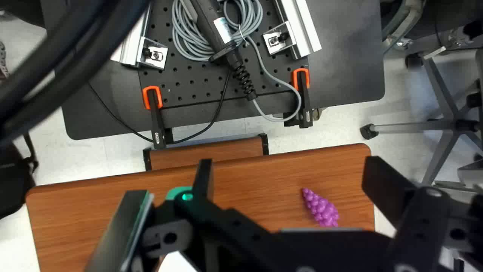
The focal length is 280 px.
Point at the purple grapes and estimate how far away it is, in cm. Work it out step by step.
Position in the image: (320, 207)
Edge pixels: (311, 215), (327, 200)
Size in the image = √((327 − 311)² + (215 − 200)²) = 22 px
True size ≈ 4.0 cm
Depth = focal length × true size ÷ size in the image = 280 × 4.0 ÷ 22 = 50.9 cm
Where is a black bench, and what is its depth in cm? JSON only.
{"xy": [346, 67], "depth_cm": 53.1}
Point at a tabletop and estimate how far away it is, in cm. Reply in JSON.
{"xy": [257, 185], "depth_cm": 48.7}
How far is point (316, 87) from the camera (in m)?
0.528
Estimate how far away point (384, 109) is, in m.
1.443
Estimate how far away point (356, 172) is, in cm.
50.8
